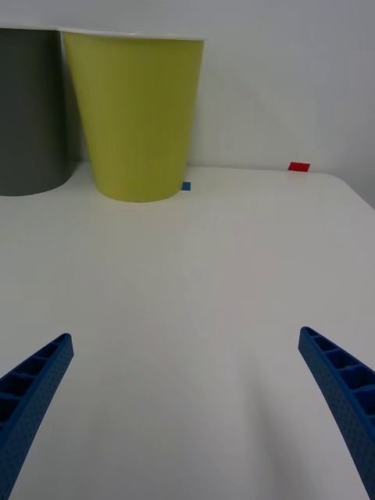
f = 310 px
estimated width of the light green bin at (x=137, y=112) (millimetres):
166
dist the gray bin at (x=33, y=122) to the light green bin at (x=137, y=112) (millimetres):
160
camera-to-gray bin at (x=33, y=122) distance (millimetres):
442
